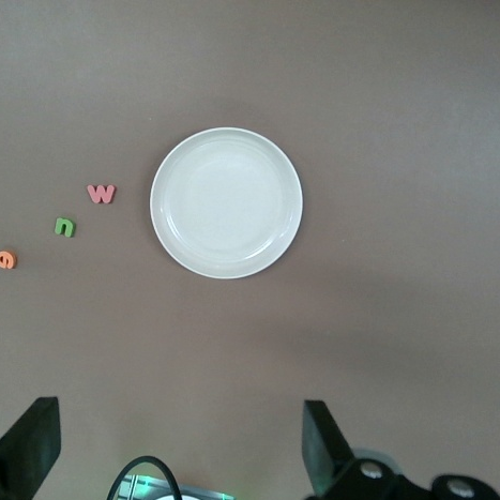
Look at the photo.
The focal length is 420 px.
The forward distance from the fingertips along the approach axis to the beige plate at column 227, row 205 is 41.0 centimetres.
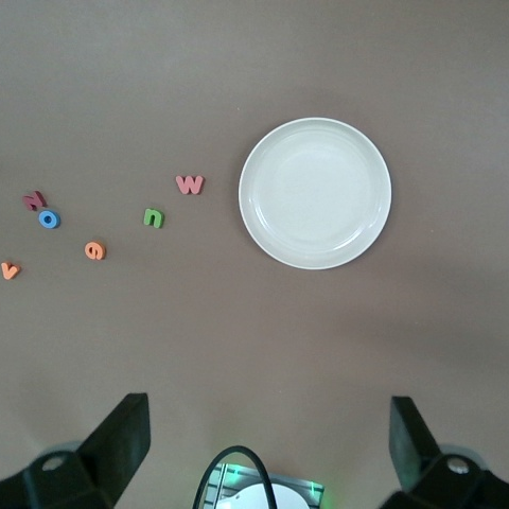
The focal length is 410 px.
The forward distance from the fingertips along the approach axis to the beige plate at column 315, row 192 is 40.5 centimetres.
